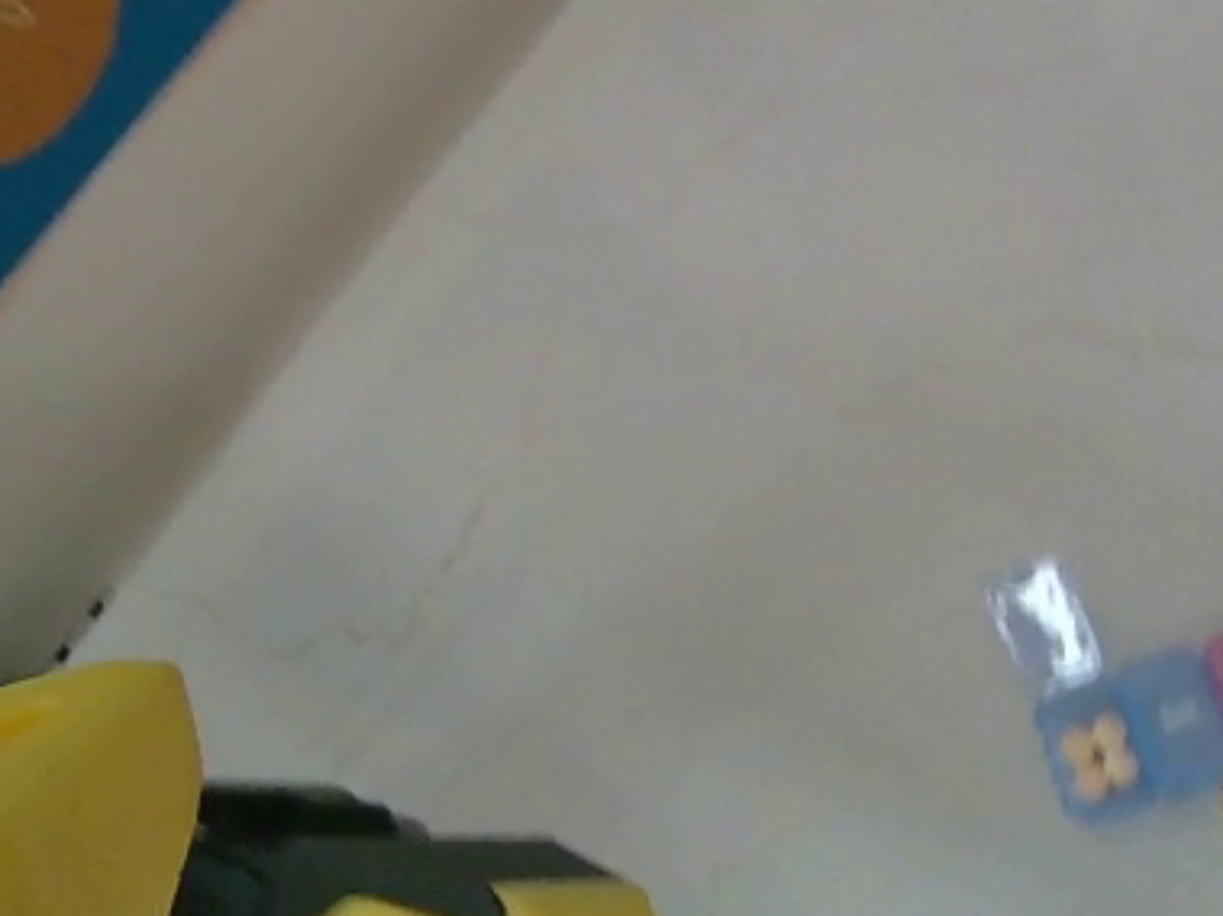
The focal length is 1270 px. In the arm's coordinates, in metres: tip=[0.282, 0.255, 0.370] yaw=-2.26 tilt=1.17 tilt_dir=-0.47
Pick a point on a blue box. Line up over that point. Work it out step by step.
Blue box: pixel (1114, 746)
Spot straight below the gripper: below the picture
Offset right in the picture ~ -0.028 m
Offset up in the picture ~ 0.097 m
Picture right, in the arm's axes = (cos(yaw), sin(yaw)) = (cos(-2.26), sin(-2.26)) = (-0.636, -0.772)
Picture up, in the arm's axes = (-sin(yaw), cos(yaw)) = (0.772, -0.636)
Move = offset right * picture right + offset up * picture up = -0.028 * (-0.636, -0.772) + 0.097 * (0.772, -0.636) = (0.093, -0.040) m
New position = tip + move = (0.282, 0.255) + (0.093, -0.040) = (0.375, 0.215) m
Length of the move = sqrt(0.093**2 + (-0.040)**2) = 0.101 m
Lined up before moving (within 0.02 m)? 0.101 >= 0.02, so no
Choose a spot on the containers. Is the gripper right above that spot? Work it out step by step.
Containers: pixel (1218, 688)
Spot straight below the gripper: below the picture
Offset right in the picture ~ 0.008 m
Offset up in the picture ~ 0.106 m
Picture right, in the arm's axes = (cos(yaw), sin(yaw)) = (cos(-2.26), sin(-2.26)) = (-0.636, -0.772)
Picture up, in the arm's axes = (-sin(yaw), cos(yaw)) = (0.772, -0.636)
Move = offset right * picture right + offset up * picture up = 0.008 * (-0.636, -0.772) + 0.106 * (0.772, -0.636) = (0.077, -0.074) m
New position = tip + move = (0.282, 0.255) + (0.077, -0.074) = (0.359, 0.181) m
Length of the move = sqrt(0.077**2 + (-0.074)**2) = 0.107 m
Lined up (within 0.02 m)? 0.107 >= 0.02, so no
